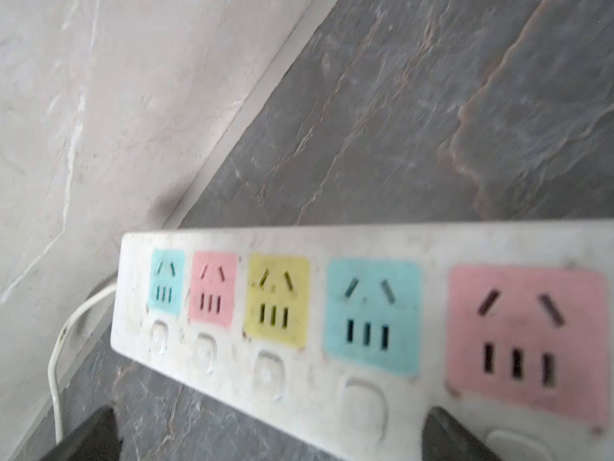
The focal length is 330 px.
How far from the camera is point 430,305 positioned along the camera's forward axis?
0.108 m

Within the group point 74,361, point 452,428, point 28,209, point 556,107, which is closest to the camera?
point 452,428

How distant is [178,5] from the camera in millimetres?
169

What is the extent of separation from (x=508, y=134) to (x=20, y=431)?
0.554 m

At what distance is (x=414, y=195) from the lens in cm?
14.3

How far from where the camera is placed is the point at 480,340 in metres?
0.100

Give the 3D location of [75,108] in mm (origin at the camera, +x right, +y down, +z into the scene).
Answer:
(-131, -64, 173)

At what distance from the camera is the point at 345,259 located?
12.6 centimetres

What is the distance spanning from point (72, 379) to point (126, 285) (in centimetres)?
17.7

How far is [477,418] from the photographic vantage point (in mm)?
97

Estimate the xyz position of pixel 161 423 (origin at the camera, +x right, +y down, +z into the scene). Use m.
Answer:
(-0.101, 0.125, 0.216)

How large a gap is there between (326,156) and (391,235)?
0.067m

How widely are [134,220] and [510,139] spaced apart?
24.5 cm

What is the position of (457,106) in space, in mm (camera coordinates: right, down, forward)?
(59, -46, 137)

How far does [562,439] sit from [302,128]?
152 mm

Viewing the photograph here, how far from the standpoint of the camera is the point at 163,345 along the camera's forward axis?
0.179 meters

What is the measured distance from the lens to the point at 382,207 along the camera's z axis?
15.0 centimetres

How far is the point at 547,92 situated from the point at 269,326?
13.1 centimetres

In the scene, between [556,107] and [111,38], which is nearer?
[556,107]

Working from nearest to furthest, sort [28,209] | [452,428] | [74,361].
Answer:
1. [452,428]
2. [28,209]
3. [74,361]

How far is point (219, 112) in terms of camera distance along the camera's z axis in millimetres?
226

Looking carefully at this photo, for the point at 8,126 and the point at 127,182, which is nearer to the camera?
the point at 8,126
